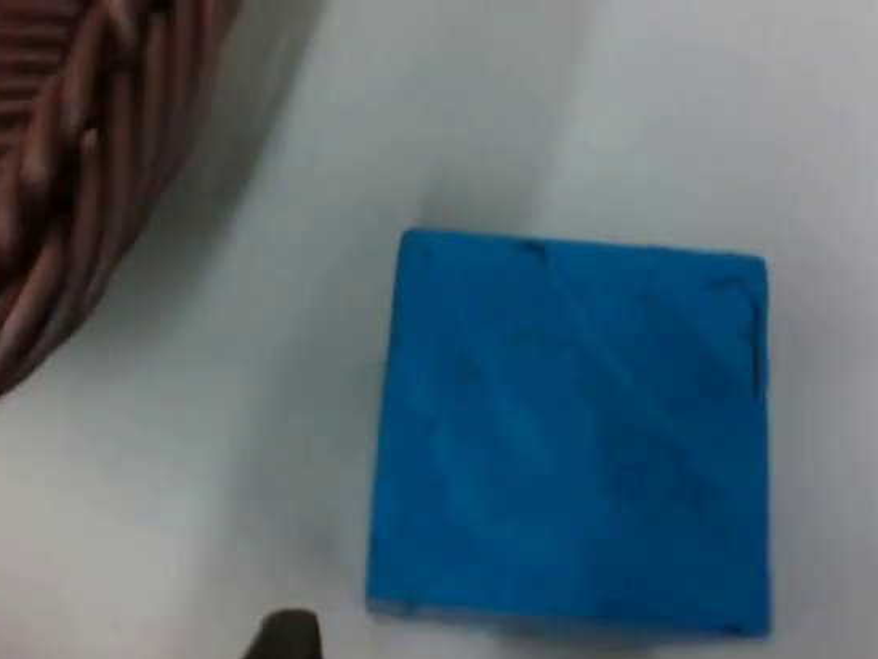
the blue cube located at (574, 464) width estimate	1.8 inches
